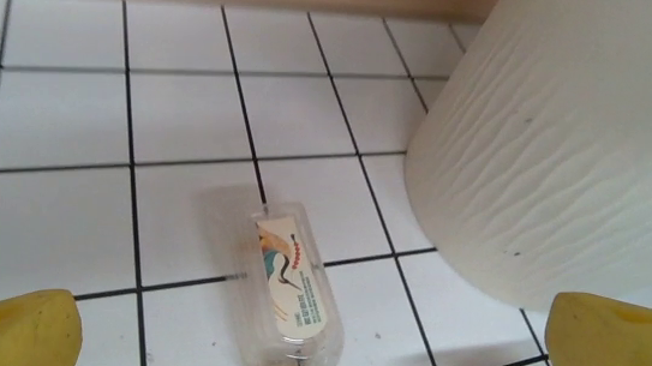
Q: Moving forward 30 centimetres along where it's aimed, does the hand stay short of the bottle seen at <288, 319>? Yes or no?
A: No.
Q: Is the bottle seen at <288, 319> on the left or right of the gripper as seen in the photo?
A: left
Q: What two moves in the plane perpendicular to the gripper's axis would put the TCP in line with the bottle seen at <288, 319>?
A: Left: 1.2 centimetres; down: 14.2 centimetres.
